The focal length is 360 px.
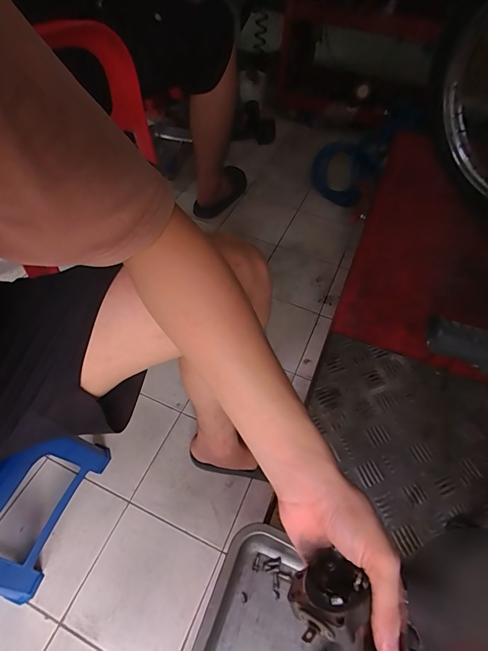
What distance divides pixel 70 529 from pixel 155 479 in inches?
6.71

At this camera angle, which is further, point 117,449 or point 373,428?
point 117,449

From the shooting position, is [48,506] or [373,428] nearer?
[373,428]

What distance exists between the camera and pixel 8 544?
65.5 centimetres

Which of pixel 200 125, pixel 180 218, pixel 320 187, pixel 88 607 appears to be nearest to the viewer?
pixel 180 218

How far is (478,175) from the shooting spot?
0.888m

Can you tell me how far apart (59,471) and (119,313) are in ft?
1.791

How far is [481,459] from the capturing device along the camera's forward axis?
0.587 metres

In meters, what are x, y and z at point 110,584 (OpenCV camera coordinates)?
(-0.231, 0.447, 0.625)

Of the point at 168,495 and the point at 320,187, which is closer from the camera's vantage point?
the point at 168,495

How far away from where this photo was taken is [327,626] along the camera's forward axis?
0.238 m

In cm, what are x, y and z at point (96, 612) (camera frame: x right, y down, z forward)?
(-24.7, 47.8, 60.3)

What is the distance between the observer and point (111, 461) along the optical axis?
2.441 ft

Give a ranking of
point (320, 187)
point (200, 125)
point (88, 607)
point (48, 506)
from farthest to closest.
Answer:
1. point (320, 187)
2. point (200, 125)
3. point (48, 506)
4. point (88, 607)

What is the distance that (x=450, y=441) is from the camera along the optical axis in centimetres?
60.4

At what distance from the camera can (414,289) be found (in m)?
0.779

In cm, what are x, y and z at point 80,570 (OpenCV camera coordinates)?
(-28.8, 43.0, 63.5)

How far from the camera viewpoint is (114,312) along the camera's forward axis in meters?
0.359

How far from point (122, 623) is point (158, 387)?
42.2 centimetres

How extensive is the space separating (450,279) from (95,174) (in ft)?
2.447

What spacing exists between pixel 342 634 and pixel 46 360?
35.9 centimetres

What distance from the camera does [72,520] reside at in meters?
0.681

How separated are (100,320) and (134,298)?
0.151ft
